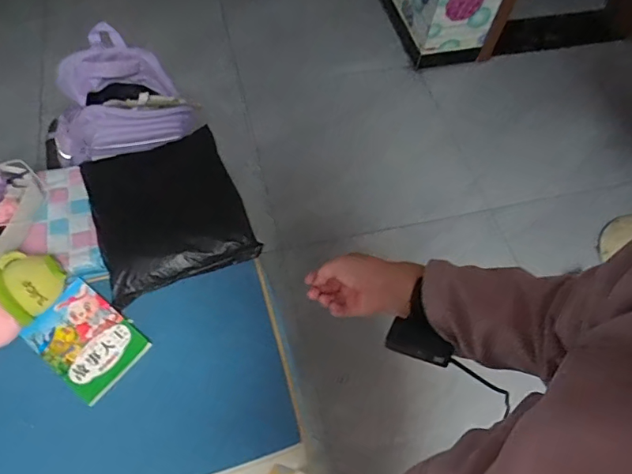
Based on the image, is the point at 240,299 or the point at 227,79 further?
the point at 227,79

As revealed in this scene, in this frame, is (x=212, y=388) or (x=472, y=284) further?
(x=212, y=388)

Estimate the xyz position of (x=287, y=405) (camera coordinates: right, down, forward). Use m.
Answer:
(-0.068, 0.399, 1.132)

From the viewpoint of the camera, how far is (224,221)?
1199 millimetres

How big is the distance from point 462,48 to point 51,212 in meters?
1.698

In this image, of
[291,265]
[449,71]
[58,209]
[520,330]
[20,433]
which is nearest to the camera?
[520,330]

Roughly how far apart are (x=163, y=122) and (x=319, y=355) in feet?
2.577

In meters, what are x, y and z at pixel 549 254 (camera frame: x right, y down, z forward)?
(0.833, 0.063, 1.705)

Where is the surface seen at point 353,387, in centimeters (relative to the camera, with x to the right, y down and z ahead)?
(11.2, 44.8, 142.4)

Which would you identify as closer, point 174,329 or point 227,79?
point 174,329

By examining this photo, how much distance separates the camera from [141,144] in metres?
1.257

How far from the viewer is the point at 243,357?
115.2 centimetres

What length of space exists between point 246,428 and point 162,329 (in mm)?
301

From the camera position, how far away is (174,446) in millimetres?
1042

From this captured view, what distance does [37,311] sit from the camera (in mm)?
1076

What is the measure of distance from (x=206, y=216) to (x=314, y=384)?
587 millimetres

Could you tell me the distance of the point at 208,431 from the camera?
1074 millimetres

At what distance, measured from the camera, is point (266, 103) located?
2167 mm

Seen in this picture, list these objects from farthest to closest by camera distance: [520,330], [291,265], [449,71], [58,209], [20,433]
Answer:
[449,71], [291,265], [58,209], [20,433], [520,330]

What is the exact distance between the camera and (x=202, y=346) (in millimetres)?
1137

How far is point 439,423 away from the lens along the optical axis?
4.660 feet

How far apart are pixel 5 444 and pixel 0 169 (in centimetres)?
64.1

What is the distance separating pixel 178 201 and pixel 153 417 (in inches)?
20.25
